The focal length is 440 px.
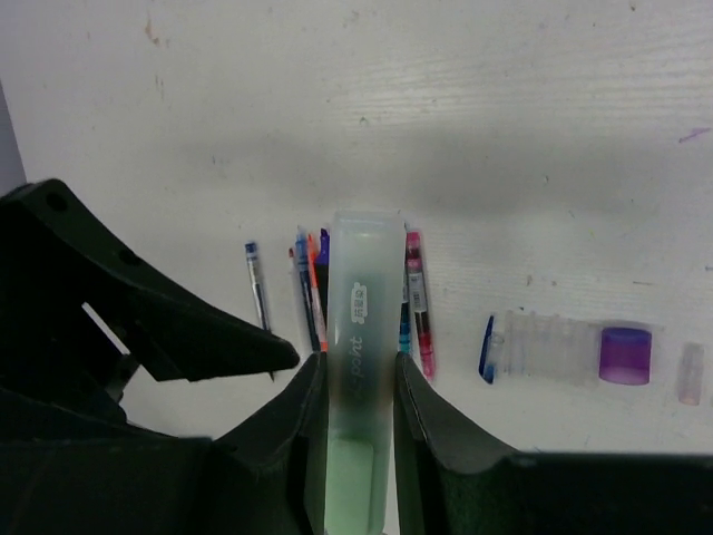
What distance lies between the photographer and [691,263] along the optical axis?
0.239 m

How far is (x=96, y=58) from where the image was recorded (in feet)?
1.456

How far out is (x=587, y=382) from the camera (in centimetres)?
28.5

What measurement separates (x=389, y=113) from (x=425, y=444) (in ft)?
0.878

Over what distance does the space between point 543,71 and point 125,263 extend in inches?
9.48

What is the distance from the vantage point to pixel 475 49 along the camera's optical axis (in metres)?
0.265

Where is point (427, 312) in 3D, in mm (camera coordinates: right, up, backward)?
(46, -28, -327)

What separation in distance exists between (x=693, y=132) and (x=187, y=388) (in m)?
0.527

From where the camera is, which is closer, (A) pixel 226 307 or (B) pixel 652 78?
(B) pixel 652 78

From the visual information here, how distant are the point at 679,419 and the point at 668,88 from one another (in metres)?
0.192

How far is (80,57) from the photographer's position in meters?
0.456

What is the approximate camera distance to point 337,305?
5.43 inches

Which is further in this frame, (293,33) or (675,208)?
(293,33)

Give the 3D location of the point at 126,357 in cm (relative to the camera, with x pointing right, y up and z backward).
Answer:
(-11.3, -3.9, -20.6)

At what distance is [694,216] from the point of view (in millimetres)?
233

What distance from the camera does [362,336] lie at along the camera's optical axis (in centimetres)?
13.8

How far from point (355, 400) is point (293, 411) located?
49 millimetres

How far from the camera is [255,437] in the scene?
3.27 inches

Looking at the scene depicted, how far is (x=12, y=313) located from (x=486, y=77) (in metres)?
0.266

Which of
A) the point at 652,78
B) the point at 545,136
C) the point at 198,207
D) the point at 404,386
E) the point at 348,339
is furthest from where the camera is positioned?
the point at 198,207

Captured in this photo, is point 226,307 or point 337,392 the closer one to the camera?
point 337,392

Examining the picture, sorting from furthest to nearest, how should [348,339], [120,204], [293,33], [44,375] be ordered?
[120,204], [293,33], [44,375], [348,339]

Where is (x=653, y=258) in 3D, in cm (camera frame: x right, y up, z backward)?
(16.5, 1.0, -24.8)
